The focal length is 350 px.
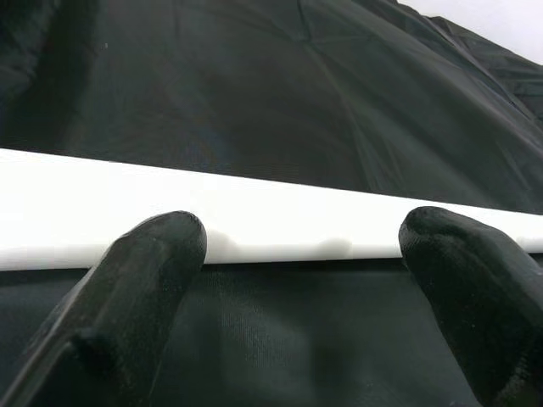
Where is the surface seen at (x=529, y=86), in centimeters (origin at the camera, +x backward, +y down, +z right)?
(-47.8, -16.8, 36.1)

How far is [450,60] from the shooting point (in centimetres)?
43.5

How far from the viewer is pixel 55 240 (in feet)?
0.330

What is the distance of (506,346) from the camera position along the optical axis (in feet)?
0.199

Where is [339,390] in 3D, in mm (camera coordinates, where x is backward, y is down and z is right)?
(-120, 65, 24)

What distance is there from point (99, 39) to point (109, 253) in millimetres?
181

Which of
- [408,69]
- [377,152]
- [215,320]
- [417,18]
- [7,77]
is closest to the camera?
[215,320]

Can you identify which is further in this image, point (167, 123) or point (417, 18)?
point (417, 18)

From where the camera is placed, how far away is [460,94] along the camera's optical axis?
0.354m

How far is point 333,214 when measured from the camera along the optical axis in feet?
0.485

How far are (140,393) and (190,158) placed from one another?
114 millimetres

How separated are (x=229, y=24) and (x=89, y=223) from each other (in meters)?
0.230

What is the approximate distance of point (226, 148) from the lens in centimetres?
17.6

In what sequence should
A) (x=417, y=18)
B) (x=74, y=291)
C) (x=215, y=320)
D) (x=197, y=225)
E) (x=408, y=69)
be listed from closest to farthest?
(x=74, y=291), (x=197, y=225), (x=215, y=320), (x=408, y=69), (x=417, y=18)

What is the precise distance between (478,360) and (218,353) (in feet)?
0.257

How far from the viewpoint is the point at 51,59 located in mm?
173

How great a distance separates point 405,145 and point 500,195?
0.267 ft

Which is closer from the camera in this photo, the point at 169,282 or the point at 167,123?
the point at 169,282

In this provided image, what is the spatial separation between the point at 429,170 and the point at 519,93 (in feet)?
1.064

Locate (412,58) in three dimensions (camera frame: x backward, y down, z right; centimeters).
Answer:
(-37.6, -16.1, 15.5)

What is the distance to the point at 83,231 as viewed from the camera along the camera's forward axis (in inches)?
4.11

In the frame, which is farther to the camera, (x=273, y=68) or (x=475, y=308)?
(x=273, y=68)

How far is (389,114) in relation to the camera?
0.272 m
